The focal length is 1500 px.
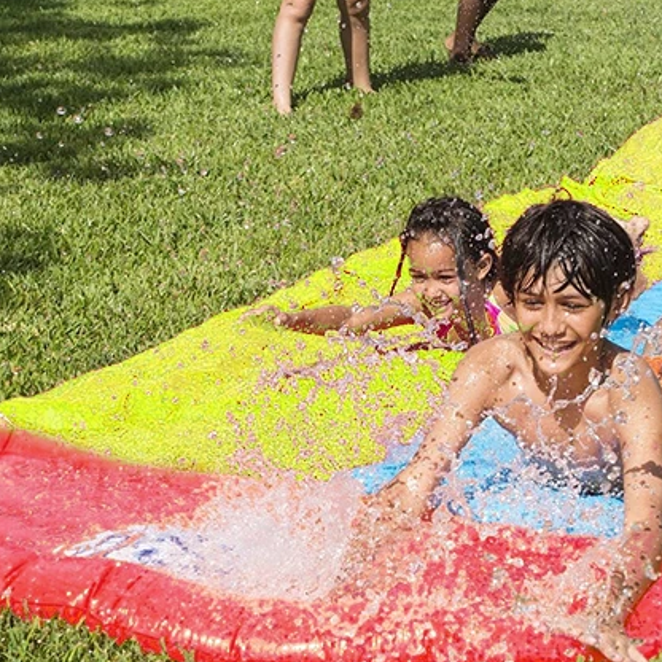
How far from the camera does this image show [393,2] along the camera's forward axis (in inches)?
433

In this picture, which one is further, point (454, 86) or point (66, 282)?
point (454, 86)

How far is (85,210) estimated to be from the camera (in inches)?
222

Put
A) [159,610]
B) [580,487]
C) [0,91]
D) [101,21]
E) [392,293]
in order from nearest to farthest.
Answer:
[159,610]
[580,487]
[392,293]
[0,91]
[101,21]

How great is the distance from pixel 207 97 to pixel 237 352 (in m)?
3.56

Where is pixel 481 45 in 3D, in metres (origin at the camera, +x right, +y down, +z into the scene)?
(0.90, -1.72, 8.99)

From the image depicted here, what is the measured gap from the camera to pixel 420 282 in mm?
4323

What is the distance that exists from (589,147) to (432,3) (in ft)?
15.5

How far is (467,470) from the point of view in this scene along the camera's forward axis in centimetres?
366

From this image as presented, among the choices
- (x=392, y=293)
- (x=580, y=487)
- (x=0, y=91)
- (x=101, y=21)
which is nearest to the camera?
(x=580, y=487)

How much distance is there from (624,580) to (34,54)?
6352 millimetres

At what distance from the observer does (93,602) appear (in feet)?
9.64

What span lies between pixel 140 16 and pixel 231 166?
4.08m

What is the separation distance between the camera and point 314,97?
755 cm

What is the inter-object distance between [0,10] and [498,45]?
10.9ft

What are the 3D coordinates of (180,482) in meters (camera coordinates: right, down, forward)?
(-0.36, 0.36, 3.59)

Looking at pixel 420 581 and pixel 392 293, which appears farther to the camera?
pixel 392 293

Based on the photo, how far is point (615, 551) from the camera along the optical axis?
2984mm

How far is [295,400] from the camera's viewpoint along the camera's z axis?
13.2 feet

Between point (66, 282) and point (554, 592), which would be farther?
point (66, 282)

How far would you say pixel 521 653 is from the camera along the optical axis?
9.05ft

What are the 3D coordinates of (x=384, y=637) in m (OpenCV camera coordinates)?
(0.10, 0.57, 2.81)

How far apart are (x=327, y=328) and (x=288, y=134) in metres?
2.53
